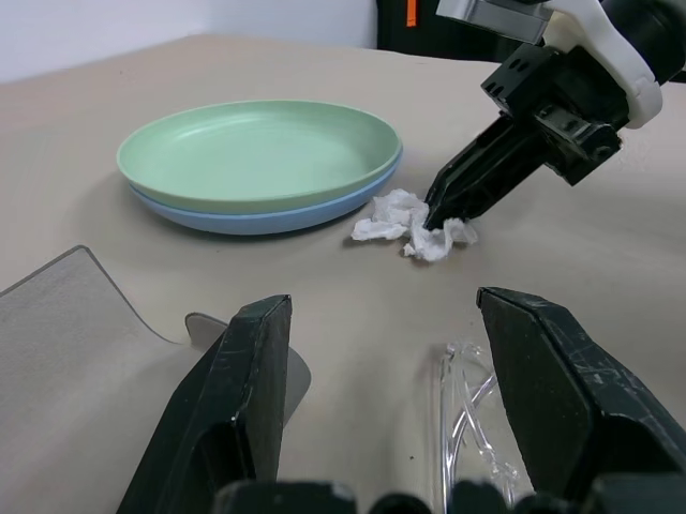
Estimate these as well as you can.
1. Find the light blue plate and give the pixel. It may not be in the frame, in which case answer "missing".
[245, 220]
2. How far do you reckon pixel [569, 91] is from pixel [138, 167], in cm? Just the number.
25.8
